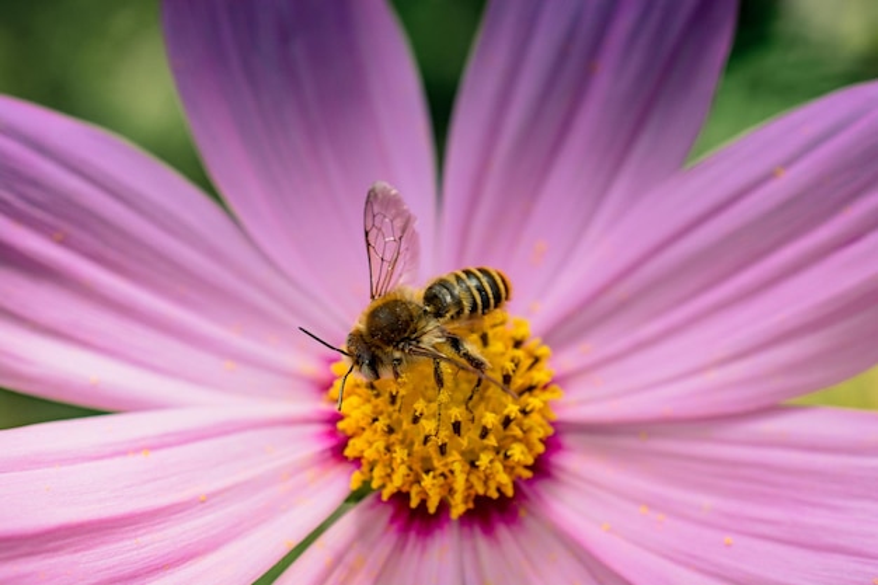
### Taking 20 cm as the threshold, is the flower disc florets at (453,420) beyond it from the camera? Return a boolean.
false

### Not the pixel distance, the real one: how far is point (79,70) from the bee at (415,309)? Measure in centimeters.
3.6 cm

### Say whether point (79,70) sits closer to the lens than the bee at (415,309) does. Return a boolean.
false

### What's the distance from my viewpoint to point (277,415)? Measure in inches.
4.2 in

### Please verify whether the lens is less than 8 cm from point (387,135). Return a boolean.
false

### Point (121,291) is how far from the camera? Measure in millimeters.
108 mm

